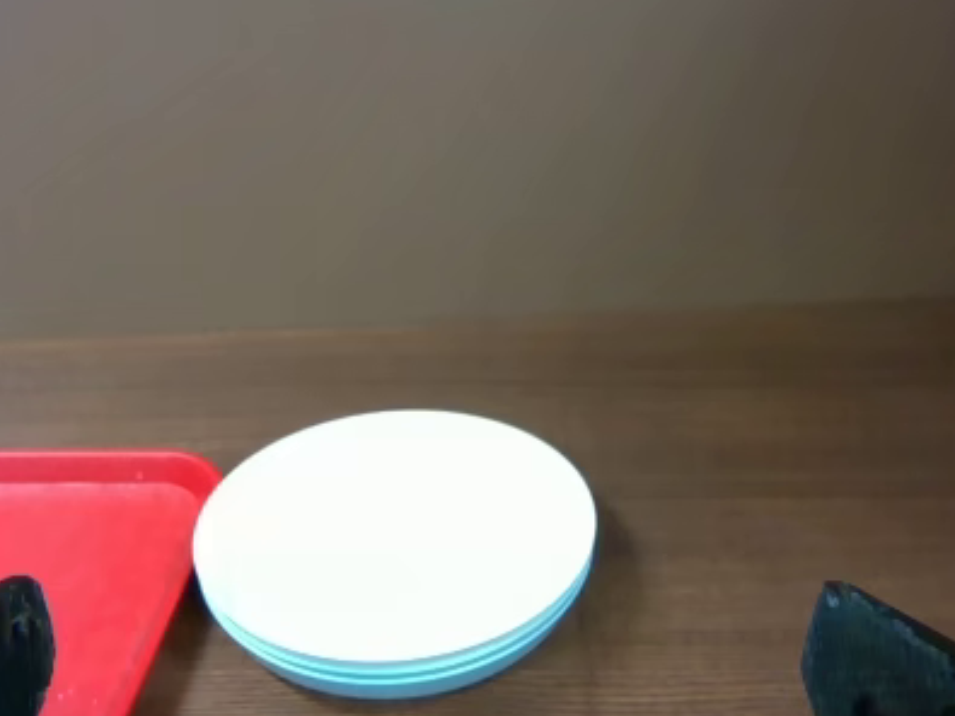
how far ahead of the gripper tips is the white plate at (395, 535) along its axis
8.9 inches.

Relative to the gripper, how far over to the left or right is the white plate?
0.7 inches to the left.

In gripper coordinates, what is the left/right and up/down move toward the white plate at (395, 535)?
0.7 inches to the left; 6.8 inches down.

